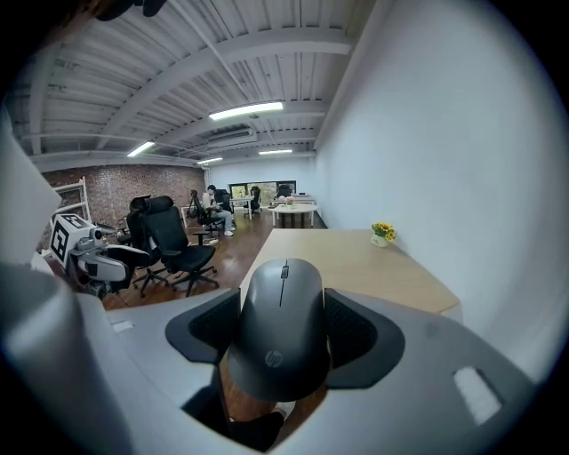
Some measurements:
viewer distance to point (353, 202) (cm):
172.2
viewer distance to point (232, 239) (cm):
308.7
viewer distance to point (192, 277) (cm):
142.4
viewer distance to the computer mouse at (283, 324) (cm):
7.5
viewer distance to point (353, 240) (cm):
101.1
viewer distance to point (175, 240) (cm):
135.7
